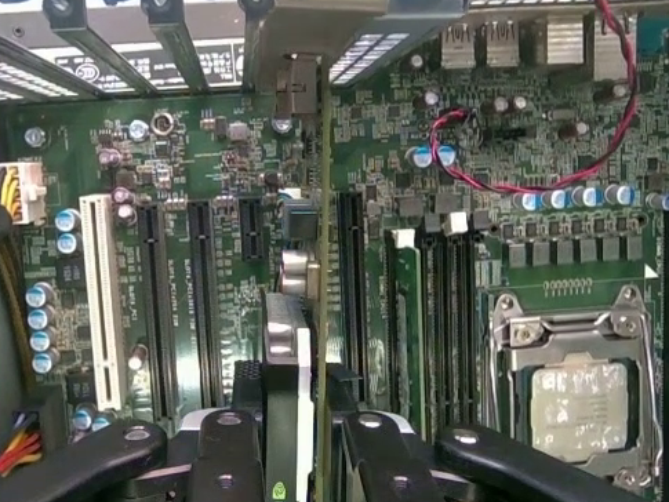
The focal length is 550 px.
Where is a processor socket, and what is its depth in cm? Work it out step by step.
Location: (577, 396)
Opposite edges: (491, 396), (653, 387)
Size in the image = sqrt((653 - 491)^2 + (396 - 387)^2) = 162 px
Physical size: about 7.3 cm
Distance from the camera = focal length * physical size / size in the image = 550 * 7.3 / 162 = 24.8 cm
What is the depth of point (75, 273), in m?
0.221
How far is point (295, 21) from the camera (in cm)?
11.8
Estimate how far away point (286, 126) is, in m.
0.221
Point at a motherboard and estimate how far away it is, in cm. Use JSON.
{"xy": [199, 148], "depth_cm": 22.3}
